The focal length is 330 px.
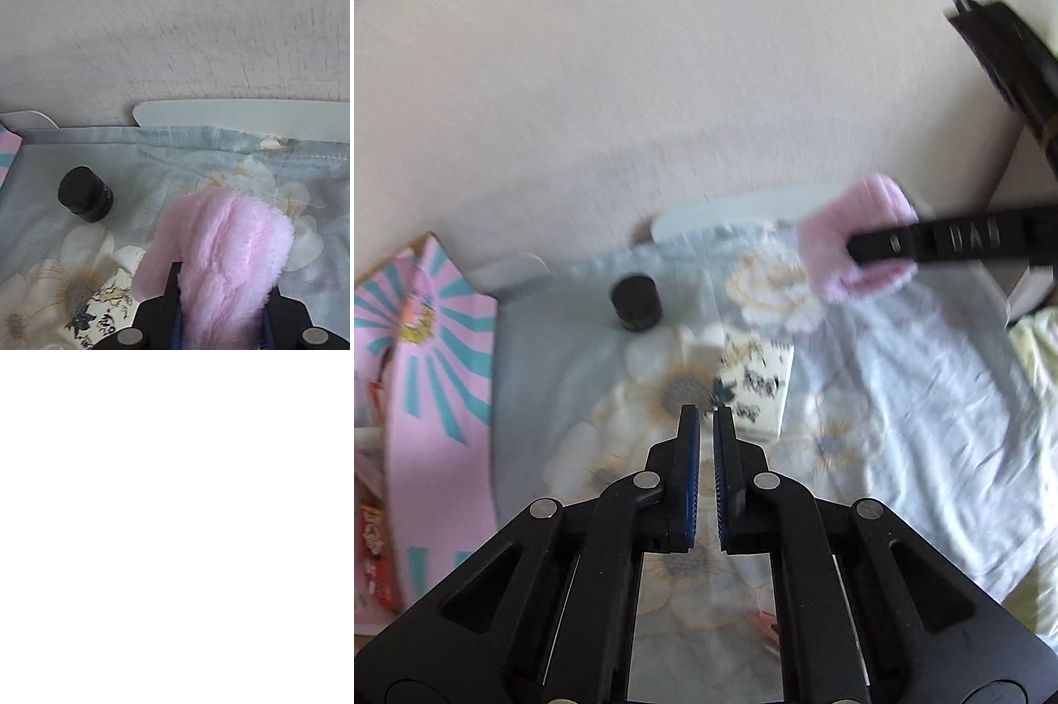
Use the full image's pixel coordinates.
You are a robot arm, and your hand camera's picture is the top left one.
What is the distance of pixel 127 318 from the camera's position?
186 mm

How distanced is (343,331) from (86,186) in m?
0.197

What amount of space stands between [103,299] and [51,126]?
193 millimetres

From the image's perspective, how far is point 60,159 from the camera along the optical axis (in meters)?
0.306

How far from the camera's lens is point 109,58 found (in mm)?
221

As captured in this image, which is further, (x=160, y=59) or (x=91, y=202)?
(x=91, y=202)

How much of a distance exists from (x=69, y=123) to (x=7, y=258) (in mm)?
143

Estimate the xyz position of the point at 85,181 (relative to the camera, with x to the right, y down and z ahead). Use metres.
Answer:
(-0.067, 0.004, 0.242)

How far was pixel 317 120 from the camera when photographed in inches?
7.90

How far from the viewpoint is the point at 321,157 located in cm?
20.6

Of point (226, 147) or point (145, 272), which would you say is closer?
point (145, 272)

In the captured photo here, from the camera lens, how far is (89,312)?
0.198 metres

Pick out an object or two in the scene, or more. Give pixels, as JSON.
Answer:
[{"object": "pink plush", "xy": [230, 258]}]

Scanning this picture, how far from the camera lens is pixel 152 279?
120 mm

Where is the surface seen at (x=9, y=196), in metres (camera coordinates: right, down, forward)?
(-0.173, 0.020, 0.313)

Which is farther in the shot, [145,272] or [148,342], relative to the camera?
[145,272]

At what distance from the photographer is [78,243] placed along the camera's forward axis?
0.827 feet

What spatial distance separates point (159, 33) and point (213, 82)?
50 millimetres
